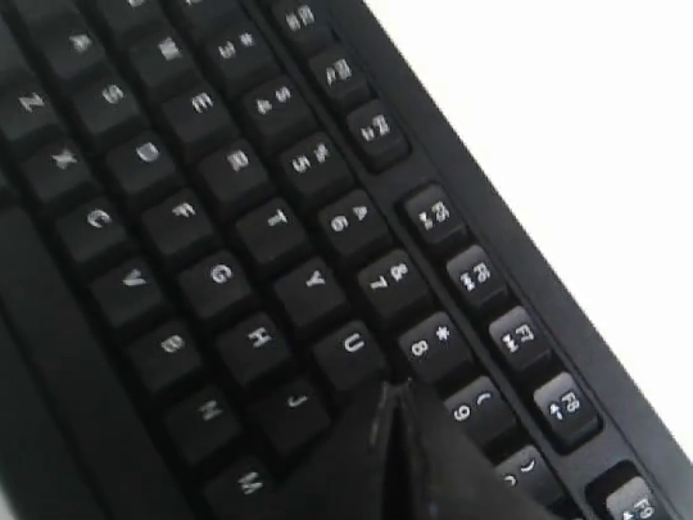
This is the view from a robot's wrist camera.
1. Need the left-right offset of the keyboard at pixel x=238, y=224 wrt the fingertips. (in mm)
left by 38
2. Teleop check: in the wrist view, should I jog up or down to line up with the keyboard at pixel x=238, y=224, and how far? (in mm)
up by 32
3. Please estimate how far the keyboard at pixel x=238, y=224 lies ahead of the gripper tips along its pointing axis. (in mm) Number only.
55
